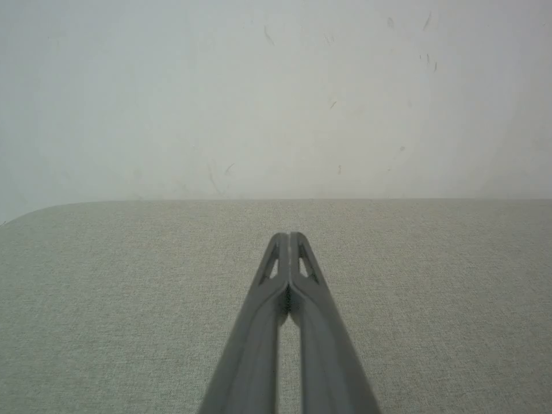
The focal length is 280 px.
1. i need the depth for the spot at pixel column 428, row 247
It's 31.7 cm away.
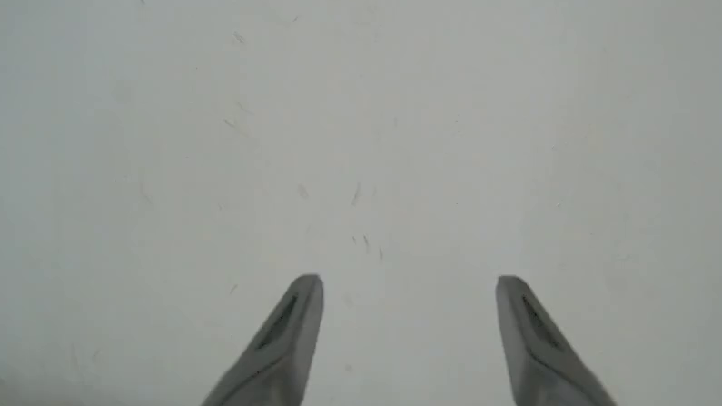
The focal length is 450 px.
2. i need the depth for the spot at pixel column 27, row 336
It's 64.6 cm away.
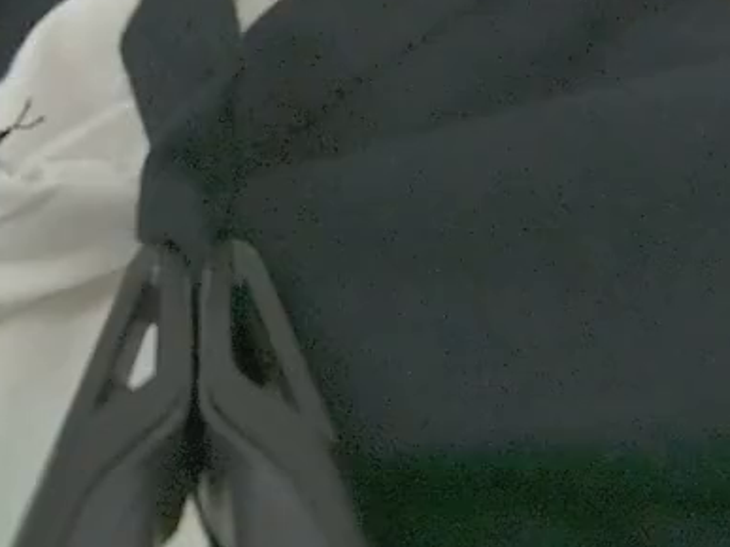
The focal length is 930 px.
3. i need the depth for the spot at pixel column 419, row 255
It's 12.1 cm away.
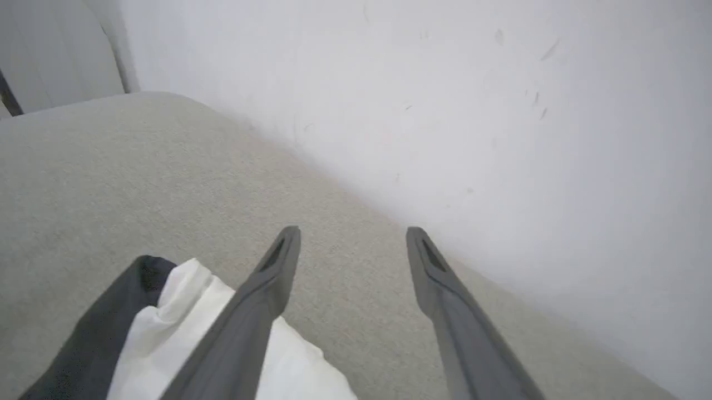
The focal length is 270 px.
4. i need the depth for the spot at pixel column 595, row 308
It's 42.5 cm away.
